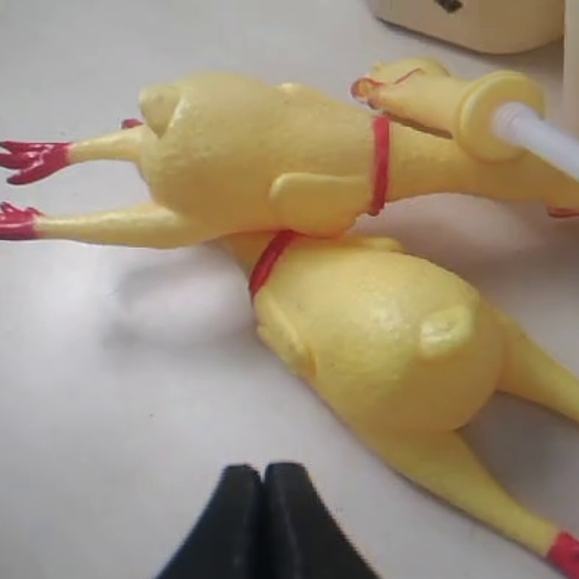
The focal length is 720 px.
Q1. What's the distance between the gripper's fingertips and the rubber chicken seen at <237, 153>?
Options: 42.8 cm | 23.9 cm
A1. 23.9 cm

